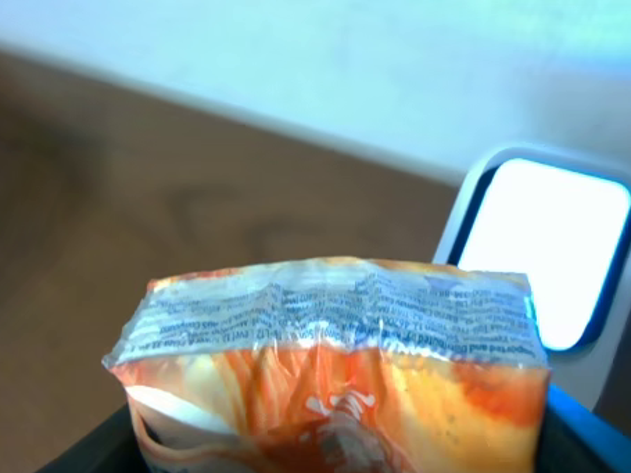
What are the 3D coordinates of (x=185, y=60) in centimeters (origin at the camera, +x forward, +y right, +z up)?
(37.9, -10.9, 14.7)

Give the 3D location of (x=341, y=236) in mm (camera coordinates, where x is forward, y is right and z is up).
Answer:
(326, 19, 0)

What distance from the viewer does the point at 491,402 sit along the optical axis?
0.060 metres

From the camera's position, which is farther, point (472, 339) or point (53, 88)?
point (53, 88)

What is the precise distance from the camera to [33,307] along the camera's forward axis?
1.171 feet

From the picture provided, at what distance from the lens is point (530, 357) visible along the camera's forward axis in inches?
2.39

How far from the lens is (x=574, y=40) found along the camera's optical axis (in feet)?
0.664

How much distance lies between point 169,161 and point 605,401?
373 mm

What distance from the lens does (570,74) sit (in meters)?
0.215

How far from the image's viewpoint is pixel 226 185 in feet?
1.250

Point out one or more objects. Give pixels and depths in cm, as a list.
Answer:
- orange snack packet [334, 355]: 6.1 cm
- white barcode scanner [542, 253]: 19.9 cm

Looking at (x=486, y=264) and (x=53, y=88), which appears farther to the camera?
(x=53, y=88)

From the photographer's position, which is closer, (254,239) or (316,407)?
(316,407)

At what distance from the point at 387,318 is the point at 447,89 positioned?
22.8 cm

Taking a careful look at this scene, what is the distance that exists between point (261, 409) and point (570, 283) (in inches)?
6.81

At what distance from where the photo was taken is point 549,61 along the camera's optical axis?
21.6cm

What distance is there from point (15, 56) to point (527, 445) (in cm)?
72.5

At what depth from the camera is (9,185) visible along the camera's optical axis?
0.448 m
